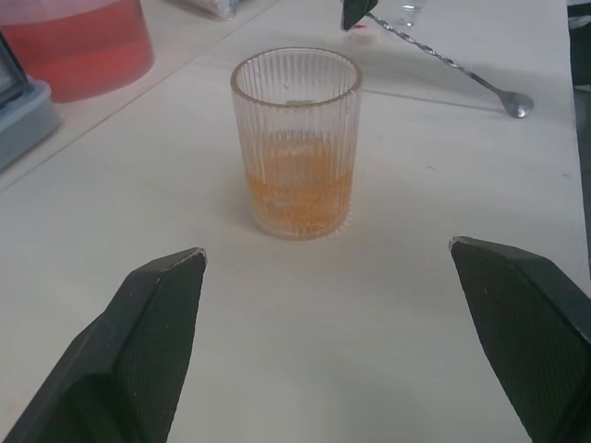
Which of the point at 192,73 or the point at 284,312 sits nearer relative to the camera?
the point at 284,312

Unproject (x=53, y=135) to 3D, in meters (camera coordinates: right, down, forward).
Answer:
(-0.212, -0.077, 0.319)

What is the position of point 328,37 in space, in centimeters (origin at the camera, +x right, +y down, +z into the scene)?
(4.2, -22.5, 44.0)

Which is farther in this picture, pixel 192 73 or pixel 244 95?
pixel 192 73

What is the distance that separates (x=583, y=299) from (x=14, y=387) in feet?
0.73

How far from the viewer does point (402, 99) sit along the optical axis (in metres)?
0.33

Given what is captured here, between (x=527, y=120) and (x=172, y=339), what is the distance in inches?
13.07

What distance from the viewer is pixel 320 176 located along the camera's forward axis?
207mm

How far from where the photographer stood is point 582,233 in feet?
0.70

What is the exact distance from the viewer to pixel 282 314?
0.19 metres

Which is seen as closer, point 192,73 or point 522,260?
point 522,260

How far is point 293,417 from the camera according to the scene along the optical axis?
0.15 metres

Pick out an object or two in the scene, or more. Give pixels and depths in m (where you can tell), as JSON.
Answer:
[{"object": "long spoon", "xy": [452, 63]}, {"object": "pale table", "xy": [442, 185], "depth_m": 0.250}, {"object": "ribbed glass", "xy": [297, 144]}]

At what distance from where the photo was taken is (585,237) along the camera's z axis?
211 millimetres

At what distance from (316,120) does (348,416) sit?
0.14 meters

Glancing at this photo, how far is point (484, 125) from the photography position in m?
0.30

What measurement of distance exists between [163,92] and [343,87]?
235mm

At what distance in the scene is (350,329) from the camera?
0.18 m
